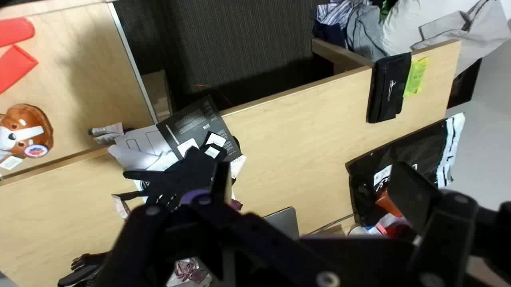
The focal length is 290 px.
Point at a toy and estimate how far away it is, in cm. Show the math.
Position in the image: (27, 131)
Endpoints: (26, 103), (26, 157)
Size in pixels = 157 − 103 = 54 px
Actual size ≈ 10.3 cm
Distance = focal length × actual size / size in pixels = 290 × 10.3 / 54 = 55.3 cm
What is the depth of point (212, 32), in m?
1.305
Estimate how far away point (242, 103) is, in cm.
154.0
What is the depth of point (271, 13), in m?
1.348
